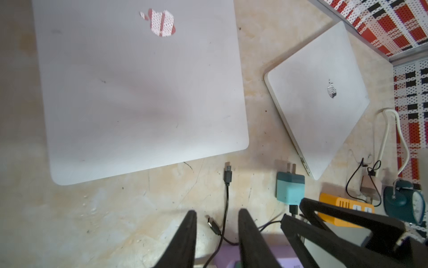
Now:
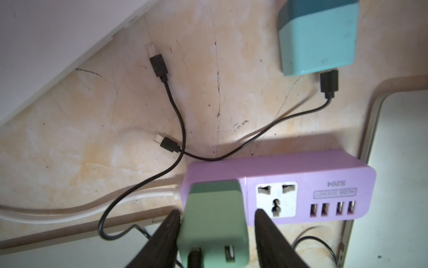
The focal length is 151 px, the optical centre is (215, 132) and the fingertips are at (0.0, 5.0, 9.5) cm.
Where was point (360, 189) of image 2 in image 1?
out of view
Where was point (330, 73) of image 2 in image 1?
[295, 206]
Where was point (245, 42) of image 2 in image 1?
[264, 178]
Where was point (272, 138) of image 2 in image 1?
[265, 233]
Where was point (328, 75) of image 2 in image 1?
[294, 206]
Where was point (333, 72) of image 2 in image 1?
[296, 206]
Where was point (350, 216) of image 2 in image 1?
out of view
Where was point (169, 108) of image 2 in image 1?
[222, 201]
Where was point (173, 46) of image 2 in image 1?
[236, 168]
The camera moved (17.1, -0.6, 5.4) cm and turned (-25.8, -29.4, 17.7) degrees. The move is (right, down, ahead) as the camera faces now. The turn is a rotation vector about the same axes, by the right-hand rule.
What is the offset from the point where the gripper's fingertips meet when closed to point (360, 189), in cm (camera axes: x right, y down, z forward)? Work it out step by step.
In image 1: out of view, so can't triangulate
Depth ≈ 12.1 cm
Right of the camera ≈ 11.7 cm
Down from the camera ≈ 4.3 cm
Offset = (right, down, depth) - fingertips = (11.7, 4.3, 12.1) - (0.0, 5.0, 9.5) = (11.7, -0.7, 2.6) cm
Between the fingers? no
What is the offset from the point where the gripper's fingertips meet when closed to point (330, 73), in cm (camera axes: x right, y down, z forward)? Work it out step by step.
In image 1: (295, 206)
Lens distortion: small
Corrected for the turn = (295, 206) rotated by (25.8, 29.4, -17.7) degrees = (451, 96)
Parallax in x = 451 - 330 = 121 px
Pixels from centre = 451 - 215 = 236 px
Depth = (focal length · move right - pixels from centre · move ahead) / parallax = (151 · 17.1 - 236 · 5.4) / 121 = (2582.1 - 1274.4) / 121 = 1307.7 / 121 = 10.8 cm
Right of the camera ≈ 8.3 cm
Down from the camera ≈ -4.0 cm
Offset = (right, down, depth) - fingertips = (8.3, -4.0, 10.8) - (0.0, 5.0, 9.5) = (8.3, -9.0, 1.3) cm
Between the fingers? no
